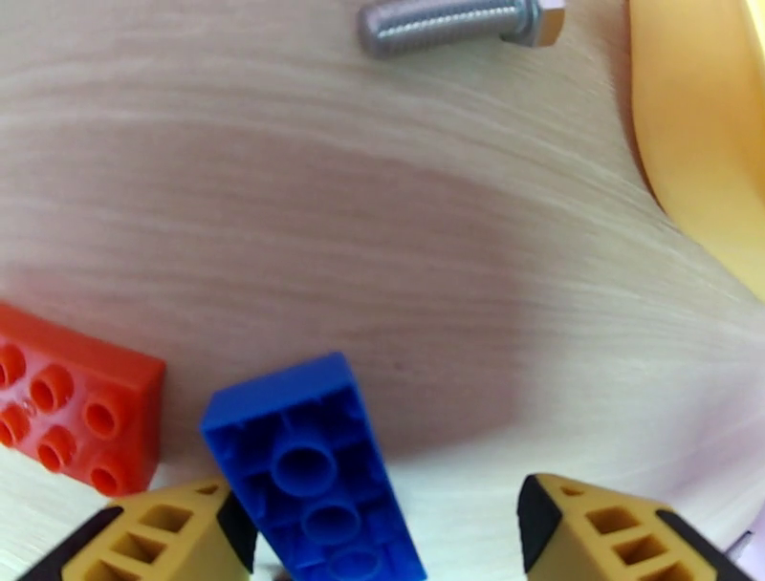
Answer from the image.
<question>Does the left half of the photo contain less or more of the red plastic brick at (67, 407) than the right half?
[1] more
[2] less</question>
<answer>1</answer>
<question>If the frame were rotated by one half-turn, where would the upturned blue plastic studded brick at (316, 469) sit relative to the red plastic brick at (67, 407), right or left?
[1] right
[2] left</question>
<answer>2</answer>
